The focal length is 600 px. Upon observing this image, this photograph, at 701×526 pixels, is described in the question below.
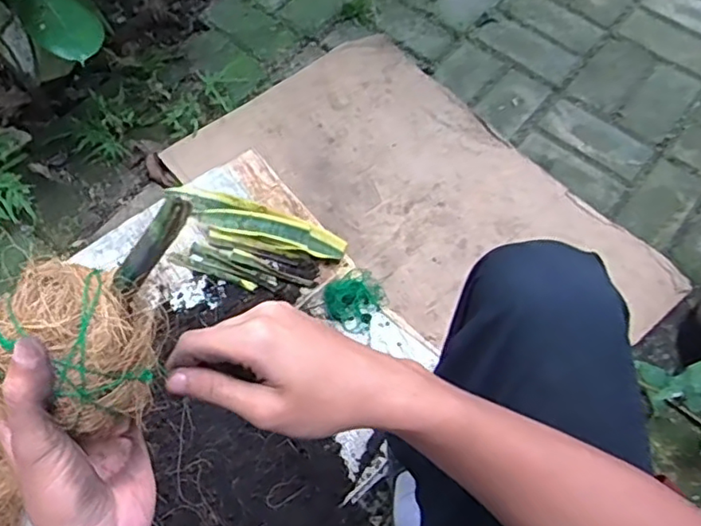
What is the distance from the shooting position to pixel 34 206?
93.2cm

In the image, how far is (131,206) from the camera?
0.975 meters

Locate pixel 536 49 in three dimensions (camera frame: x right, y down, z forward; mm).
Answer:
(349, -407, 1256)

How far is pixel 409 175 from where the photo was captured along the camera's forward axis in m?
1.064

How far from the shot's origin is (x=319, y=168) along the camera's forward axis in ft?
3.393

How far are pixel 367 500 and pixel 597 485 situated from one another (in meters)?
0.494

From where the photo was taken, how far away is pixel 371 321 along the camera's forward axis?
3.037 ft

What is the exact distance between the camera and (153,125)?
1.029m

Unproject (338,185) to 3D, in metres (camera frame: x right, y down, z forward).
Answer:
(-0.025, -0.128, 1.028)

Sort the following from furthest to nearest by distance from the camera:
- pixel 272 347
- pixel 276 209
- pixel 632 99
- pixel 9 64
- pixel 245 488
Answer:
1. pixel 632 99
2. pixel 9 64
3. pixel 276 209
4. pixel 245 488
5. pixel 272 347

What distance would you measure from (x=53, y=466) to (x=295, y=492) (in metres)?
0.562

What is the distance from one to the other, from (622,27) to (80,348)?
1322 mm

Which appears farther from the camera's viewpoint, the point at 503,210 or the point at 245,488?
the point at 503,210

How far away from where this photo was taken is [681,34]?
134.5 centimetres

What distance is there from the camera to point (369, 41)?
1.170 metres

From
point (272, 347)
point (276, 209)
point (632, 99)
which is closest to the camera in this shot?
point (272, 347)

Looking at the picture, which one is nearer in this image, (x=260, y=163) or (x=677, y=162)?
(x=260, y=163)

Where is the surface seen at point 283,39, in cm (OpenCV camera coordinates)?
(-13.3, -42.4, 118.4)

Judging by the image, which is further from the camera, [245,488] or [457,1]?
[457,1]

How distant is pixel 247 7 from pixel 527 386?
3.374ft

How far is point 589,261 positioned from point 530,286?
0.201 feet

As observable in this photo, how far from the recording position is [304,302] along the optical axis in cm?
91.8

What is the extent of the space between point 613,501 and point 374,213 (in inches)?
27.69
